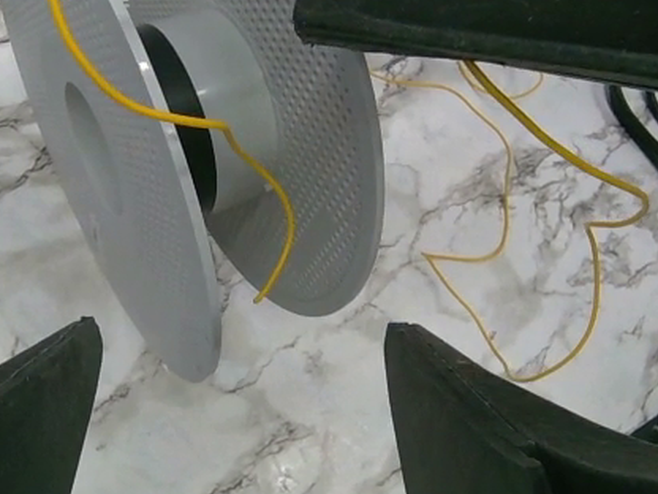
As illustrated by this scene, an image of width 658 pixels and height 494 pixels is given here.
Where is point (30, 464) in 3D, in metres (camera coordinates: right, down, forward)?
(-0.052, 0.038, 0.103)

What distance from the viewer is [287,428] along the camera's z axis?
0.350 metres

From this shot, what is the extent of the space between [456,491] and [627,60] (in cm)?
8.0

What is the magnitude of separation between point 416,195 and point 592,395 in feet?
0.620

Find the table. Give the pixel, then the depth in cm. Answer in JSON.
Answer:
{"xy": [505, 249], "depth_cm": 44.4}

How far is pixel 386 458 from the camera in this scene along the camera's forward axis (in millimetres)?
372

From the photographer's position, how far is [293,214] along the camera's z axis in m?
0.246

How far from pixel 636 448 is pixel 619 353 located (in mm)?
427

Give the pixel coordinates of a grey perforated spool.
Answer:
(184, 130)

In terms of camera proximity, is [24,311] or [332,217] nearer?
[332,217]

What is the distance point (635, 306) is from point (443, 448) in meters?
0.425

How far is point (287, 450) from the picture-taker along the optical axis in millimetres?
347

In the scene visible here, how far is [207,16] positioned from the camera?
9.26 inches

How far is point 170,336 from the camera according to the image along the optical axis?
229mm

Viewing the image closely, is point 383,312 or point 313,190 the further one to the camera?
point 383,312

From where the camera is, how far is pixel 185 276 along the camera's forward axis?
0.187 meters

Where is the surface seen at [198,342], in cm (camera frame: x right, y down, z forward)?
(-4.4, 3.2, 20.3)

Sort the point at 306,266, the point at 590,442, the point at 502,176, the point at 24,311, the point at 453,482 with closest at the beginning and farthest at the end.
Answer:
the point at 590,442
the point at 453,482
the point at 306,266
the point at 24,311
the point at 502,176

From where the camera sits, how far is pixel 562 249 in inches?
18.36
